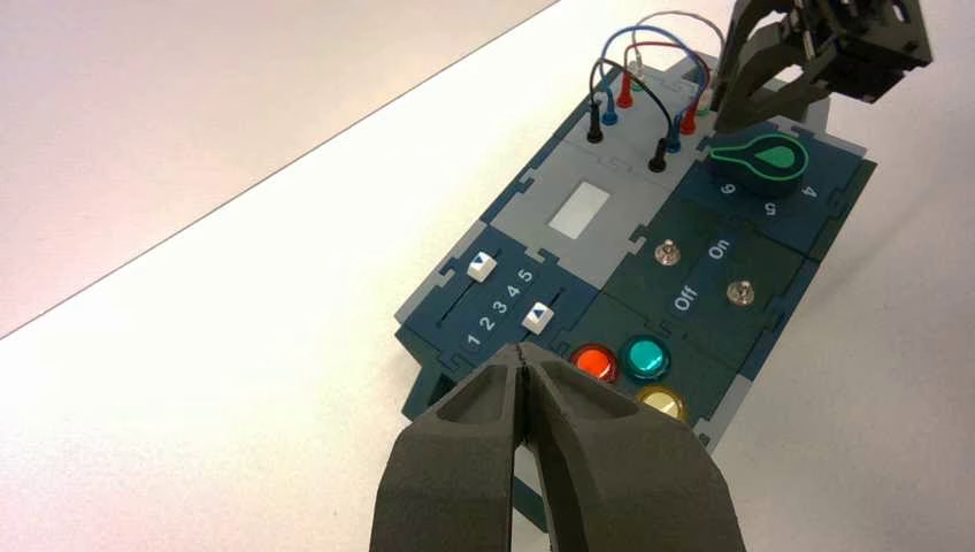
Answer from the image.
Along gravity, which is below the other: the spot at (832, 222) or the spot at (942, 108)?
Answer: The spot at (942, 108)
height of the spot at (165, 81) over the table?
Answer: About 14.4cm
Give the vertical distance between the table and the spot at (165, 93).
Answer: About 13.5cm
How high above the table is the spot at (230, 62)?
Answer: About 13.0cm
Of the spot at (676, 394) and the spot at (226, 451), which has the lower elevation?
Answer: The spot at (226, 451)
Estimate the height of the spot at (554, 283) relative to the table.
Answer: About 8.7cm
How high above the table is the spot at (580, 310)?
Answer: About 8.8cm
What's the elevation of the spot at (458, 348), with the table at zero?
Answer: About 8.8cm
